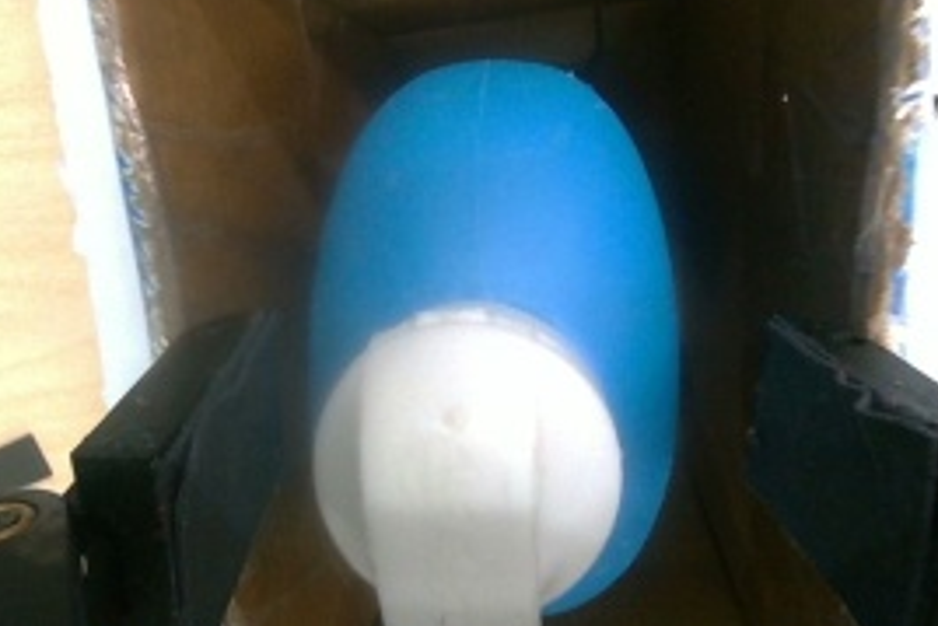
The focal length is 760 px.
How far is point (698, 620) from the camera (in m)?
0.171
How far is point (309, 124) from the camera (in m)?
0.166
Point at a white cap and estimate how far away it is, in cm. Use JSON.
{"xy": [467, 480], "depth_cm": 7.0}
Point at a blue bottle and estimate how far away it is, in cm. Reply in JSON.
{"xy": [502, 218], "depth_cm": 7.7}
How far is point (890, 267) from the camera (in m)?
0.095
